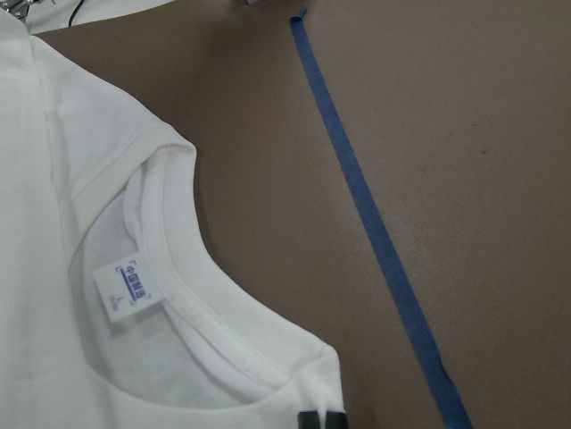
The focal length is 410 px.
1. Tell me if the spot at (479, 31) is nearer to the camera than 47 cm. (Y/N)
Y
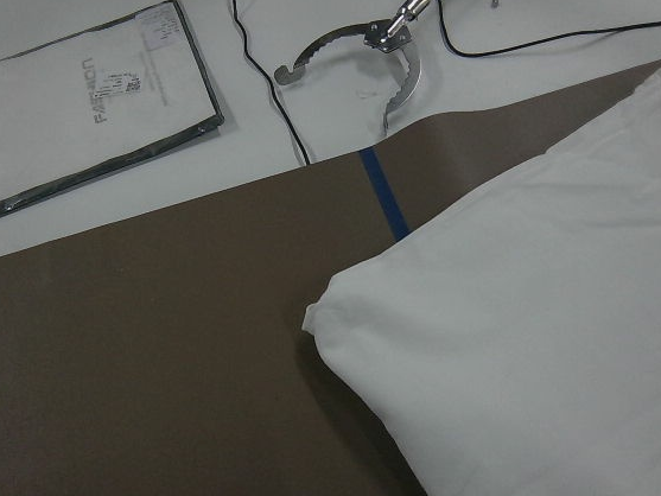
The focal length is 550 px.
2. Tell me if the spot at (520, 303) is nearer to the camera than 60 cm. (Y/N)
Y
